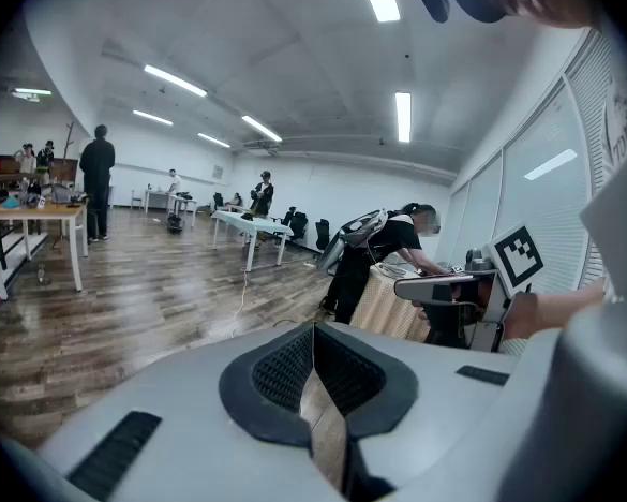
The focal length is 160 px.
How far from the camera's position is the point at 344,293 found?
1.509 m

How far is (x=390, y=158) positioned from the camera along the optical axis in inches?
135.56

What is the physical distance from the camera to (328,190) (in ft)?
14.711

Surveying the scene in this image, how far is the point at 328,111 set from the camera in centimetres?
318.7

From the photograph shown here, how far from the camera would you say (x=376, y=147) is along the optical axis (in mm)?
3576

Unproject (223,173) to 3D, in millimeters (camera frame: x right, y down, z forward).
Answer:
(-4057, -3473, 6263)

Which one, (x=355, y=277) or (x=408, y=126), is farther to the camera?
(x=408, y=126)

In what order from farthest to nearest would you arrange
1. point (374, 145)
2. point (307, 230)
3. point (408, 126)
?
point (307, 230) > point (374, 145) > point (408, 126)

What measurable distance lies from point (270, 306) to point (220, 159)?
7.120 meters

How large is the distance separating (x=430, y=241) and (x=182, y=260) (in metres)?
4.821

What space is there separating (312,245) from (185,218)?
4.553 m

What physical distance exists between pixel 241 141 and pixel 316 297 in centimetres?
671.1

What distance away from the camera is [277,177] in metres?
5.410

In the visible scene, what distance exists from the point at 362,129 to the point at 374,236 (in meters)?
3.945

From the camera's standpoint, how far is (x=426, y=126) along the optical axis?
97.17 inches

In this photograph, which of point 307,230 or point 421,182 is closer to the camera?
point 421,182

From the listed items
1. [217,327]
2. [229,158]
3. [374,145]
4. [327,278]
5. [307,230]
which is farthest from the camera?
[229,158]

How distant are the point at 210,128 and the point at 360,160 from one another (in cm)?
534.2

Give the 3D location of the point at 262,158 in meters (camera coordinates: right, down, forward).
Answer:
(-2.079, -3.735, 5.785)

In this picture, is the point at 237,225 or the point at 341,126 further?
the point at 341,126

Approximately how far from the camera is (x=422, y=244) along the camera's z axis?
10.972ft

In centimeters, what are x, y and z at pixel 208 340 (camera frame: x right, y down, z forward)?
(-81.3, 70.7, 104.8)

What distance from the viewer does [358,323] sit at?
4.592 ft
